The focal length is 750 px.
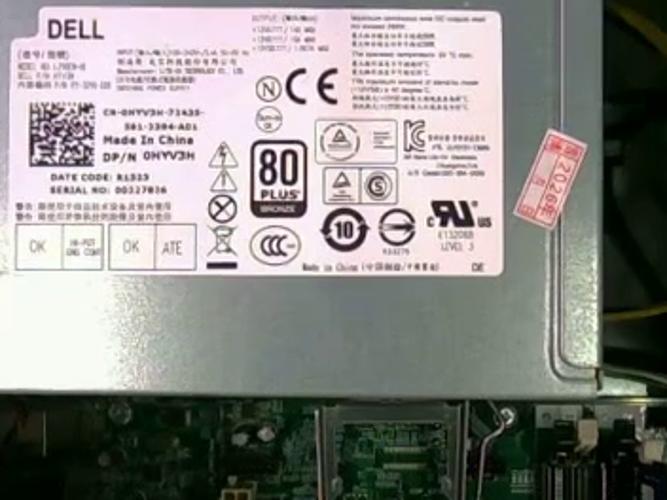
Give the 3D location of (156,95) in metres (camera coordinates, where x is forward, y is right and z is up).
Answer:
(0.123, -0.028, 0.024)

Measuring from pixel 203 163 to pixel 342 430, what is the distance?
6.08 inches

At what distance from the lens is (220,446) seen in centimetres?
25.4

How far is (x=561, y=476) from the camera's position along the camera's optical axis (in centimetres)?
24.4

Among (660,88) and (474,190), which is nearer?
(474,190)

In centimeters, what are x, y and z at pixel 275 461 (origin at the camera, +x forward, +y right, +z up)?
(25.3, -2.0, -7.3)

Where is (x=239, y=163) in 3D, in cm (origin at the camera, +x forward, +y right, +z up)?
(12.1, -1.5, 1.3)

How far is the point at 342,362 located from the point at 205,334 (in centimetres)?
2.2

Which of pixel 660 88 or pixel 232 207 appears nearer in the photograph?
pixel 232 207

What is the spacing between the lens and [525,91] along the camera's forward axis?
122 millimetres

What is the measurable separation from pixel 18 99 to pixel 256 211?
0.041 meters

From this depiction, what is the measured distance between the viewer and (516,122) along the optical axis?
0.121 m

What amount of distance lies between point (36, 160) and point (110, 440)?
0.159 m

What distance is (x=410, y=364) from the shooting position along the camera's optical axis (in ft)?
0.383

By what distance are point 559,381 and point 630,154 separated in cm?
18.4

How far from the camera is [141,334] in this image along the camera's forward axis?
118 millimetres

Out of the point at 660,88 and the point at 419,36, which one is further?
the point at 660,88

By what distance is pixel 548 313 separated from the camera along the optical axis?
11.7 cm

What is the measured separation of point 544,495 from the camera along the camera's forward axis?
0.245 m

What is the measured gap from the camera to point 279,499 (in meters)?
0.251
